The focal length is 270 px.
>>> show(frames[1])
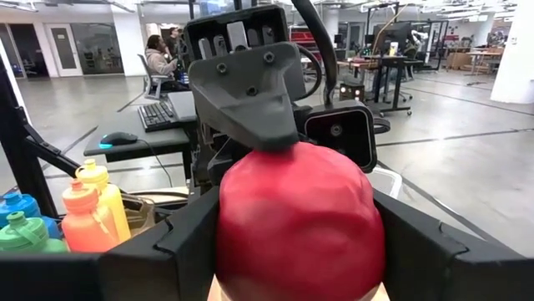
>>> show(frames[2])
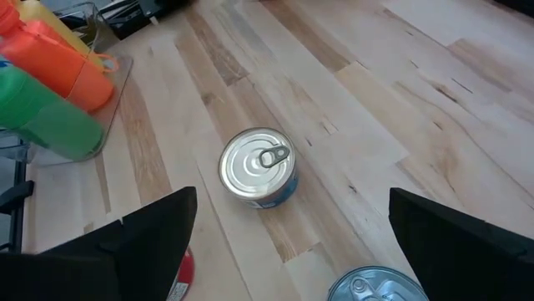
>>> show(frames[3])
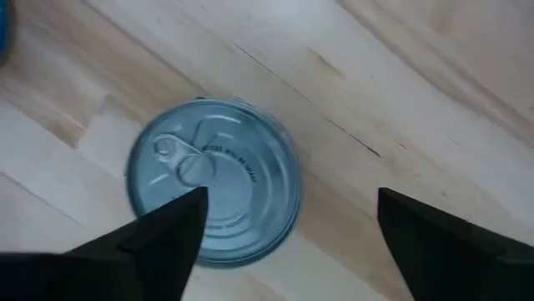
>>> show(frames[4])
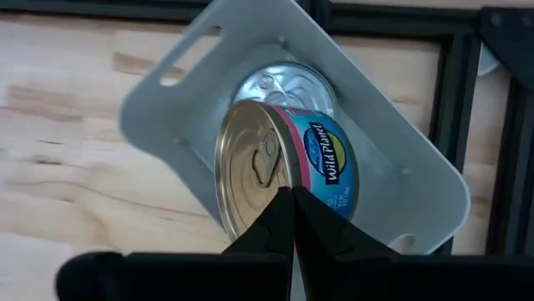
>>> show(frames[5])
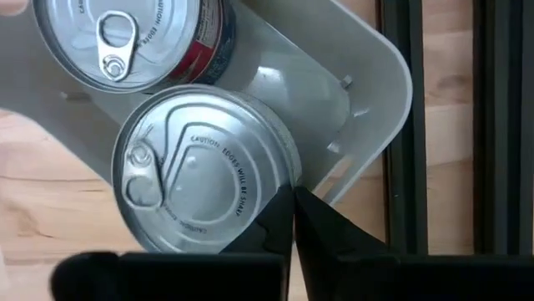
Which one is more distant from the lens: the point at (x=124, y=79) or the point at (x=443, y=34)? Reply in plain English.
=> The point at (x=443, y=34) is deeper.
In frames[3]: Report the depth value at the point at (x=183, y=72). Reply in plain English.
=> Roughly 0.15 m from the viewpoint.
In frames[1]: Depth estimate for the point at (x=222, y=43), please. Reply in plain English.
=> Approximately 0.16 m.
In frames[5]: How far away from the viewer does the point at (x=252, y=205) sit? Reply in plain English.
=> 0.11 m, roughly.
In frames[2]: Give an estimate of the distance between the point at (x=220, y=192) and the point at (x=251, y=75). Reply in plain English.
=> It comes to 0.19 m.
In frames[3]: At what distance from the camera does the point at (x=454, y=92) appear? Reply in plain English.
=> I'd estimate 0.14 m.
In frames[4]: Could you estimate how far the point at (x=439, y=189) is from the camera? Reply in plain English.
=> 0.17 m.
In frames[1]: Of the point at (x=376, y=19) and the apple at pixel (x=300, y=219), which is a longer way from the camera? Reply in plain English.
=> Farther: the point at (x=376, y=19)
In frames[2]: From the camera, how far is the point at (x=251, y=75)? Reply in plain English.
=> The point at (x=251, y=75) sits about 0.42 m away.
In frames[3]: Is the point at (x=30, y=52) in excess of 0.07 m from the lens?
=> yep
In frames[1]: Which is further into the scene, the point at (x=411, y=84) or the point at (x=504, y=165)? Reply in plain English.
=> the point at (x=411, y=84)
